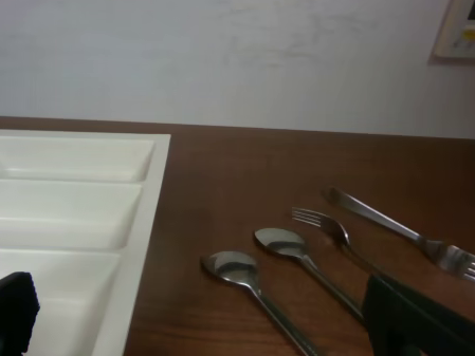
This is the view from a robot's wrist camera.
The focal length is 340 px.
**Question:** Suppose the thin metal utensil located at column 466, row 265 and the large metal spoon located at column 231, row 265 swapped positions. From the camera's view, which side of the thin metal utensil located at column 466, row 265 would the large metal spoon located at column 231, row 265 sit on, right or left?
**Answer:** right

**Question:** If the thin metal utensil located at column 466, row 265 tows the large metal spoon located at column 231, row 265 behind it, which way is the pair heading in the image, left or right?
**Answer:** right

